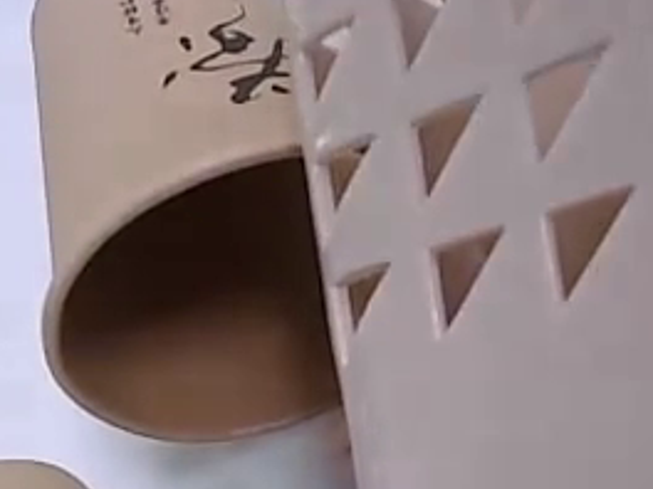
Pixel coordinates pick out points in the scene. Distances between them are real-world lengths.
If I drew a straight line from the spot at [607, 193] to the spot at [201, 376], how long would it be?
The distance is about 0.107m.

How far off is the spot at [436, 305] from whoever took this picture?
Roughly 0.139m from the viewpoint.

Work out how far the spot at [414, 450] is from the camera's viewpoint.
Approximately 0.140m.

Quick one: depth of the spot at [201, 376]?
Around 0.212m.

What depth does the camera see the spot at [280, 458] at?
The spot at [280, 458] sits about 0.220m away.

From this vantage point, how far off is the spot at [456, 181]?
0.139m from the camera.

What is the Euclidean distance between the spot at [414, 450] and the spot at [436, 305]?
About 0.019m.

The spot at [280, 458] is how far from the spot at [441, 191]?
Straight line: 0.097m.

